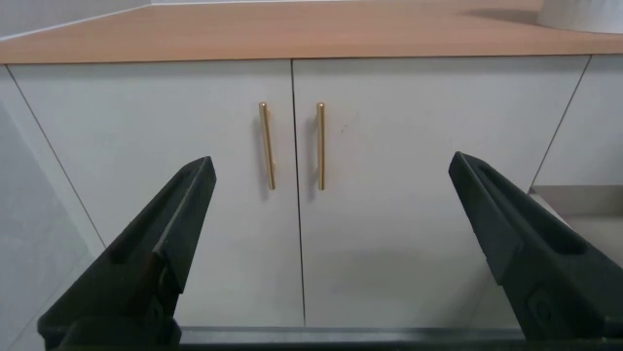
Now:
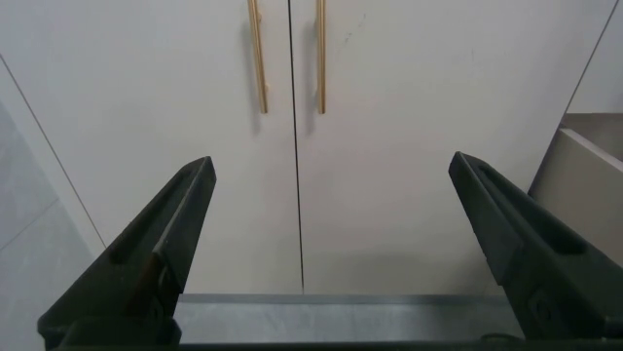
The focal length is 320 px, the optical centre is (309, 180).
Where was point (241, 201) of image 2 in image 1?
[250, 252]
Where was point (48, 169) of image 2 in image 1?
[80, 227]
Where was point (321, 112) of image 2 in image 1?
[321, 188]
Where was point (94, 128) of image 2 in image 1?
[122, 196]
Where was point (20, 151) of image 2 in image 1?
[58, 215]
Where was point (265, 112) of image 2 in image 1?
[272, 188]
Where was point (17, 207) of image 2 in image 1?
[55, 264]
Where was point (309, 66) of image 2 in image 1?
[310, 150]
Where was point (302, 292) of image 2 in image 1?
[304, 324]
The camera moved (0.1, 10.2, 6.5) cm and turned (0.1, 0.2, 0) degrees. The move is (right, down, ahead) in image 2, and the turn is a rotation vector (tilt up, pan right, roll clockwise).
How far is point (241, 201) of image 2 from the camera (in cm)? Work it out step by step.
Same point in image 1: (250, 252)
Lens distortion: small
Corrected for the turn = (250, 252) rotated by (-0.1, -0.2, 0) degrees = (249, 253)
Shift in y = 253 - 201 = 52 px
Pixels from centre = 253 - 180 = 73 px
Depth = (focal length * move down - pixels from centre * move ahead) / shift = (320 * 10.2 - 73 * 6.5) / 52 = (3264 - 474.5) / 52 = 2789.5 / 52 = 53.6 cm
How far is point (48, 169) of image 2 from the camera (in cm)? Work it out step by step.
Same point in image 1: (80, 227)
Lens distortion: small
Corrected for the turn = (80, 227) rotated by (-0.1, -0.2, 0) degrees = (78, 228)
Shift in y = 228 - 169 = 59 px
Pixels from centre = 228 - 180 = 48 px
Depth = (focal length * move down - pixels from centre * move ahead) / shift = (320 * 10.2 - 48 * 6.5) / 59 = (3264 - 312) / 59 = 2952 / 59 = 50.0 cm
